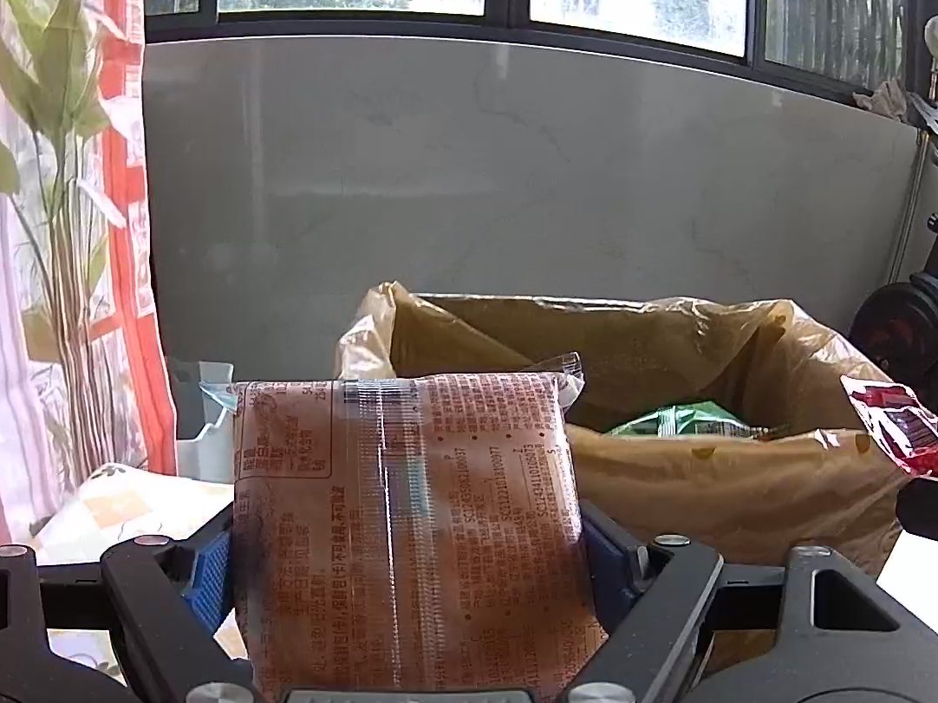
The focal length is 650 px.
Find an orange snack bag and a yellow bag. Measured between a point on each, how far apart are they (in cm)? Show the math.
Orange snack bag: at (407, 545), depth ≈ 12.2 cm
Yellow bag: at (816, 482), depth ≈ 24.2 cm
Gap in the image plane ≈ 18.2 cm
Depth gap = 24.2 - 12.2 = 12.0 cm
Distance = √(gap in the image plane² + depth gap²) = √(18.2² + 12.0²) = 21.8 cm
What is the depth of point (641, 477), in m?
0.242
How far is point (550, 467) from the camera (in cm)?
13.2
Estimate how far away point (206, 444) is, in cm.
97.3
